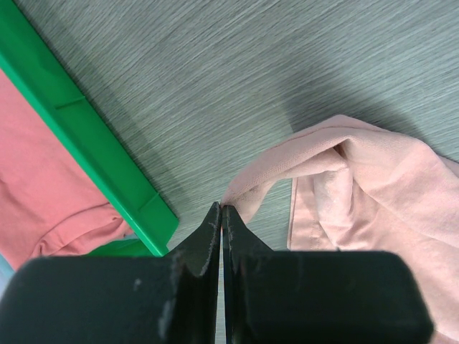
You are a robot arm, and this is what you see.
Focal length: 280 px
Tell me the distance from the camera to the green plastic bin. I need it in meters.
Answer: 0.246 m
